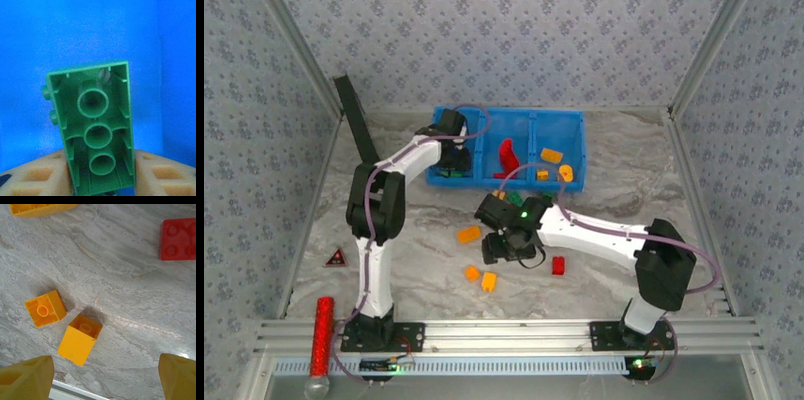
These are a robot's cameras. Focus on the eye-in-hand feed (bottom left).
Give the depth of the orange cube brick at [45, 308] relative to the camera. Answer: Around 0.171 m.
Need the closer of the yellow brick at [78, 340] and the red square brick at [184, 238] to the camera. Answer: It's the red square brick.
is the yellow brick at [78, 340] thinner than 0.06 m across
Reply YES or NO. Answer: YES.
